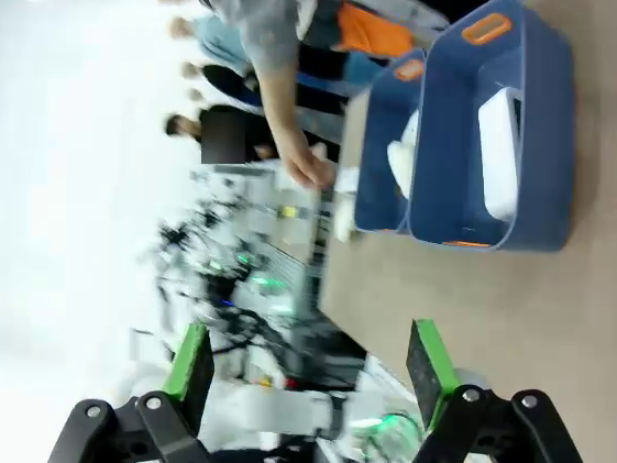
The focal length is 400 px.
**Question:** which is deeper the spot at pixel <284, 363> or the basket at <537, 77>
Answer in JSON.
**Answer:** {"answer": "spot at pixel <284, 363>"}

